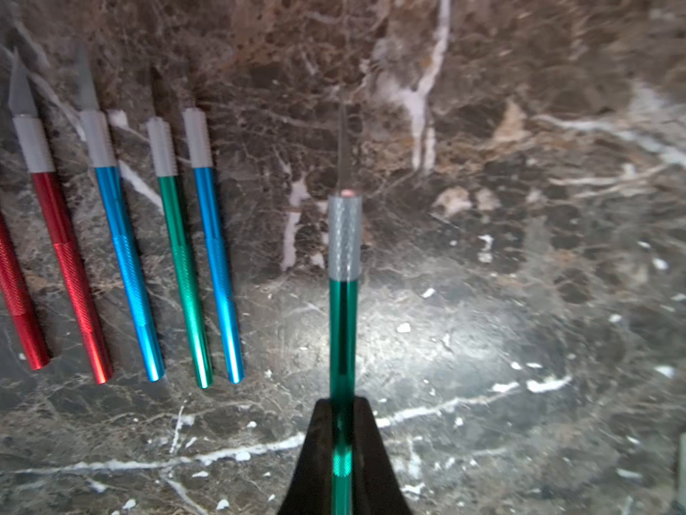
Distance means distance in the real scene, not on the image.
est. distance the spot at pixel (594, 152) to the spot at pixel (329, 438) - 14.5 centimeters
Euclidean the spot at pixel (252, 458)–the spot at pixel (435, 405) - 10.3 centimeters
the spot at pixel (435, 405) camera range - 15.2 centimeters
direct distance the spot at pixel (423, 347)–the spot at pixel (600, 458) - 11.9 centimeters
